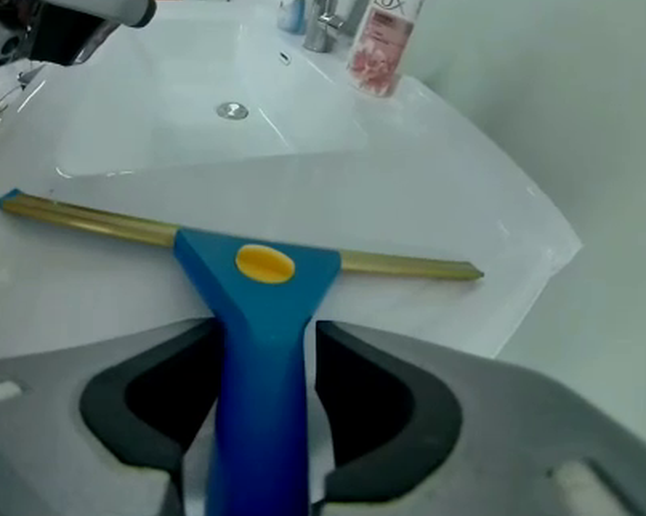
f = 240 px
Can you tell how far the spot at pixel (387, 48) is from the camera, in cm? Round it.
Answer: It's about 24 centimetres away.
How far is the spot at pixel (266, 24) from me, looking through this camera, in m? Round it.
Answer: Looks like 0.41 metres.
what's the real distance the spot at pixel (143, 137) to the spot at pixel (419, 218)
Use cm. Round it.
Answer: Roughly 40 centimetres in a straight line.
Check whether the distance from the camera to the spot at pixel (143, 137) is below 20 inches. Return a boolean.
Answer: True
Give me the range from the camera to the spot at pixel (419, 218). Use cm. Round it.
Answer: Maybe 21 centimetres.
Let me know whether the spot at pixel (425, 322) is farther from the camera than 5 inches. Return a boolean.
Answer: True
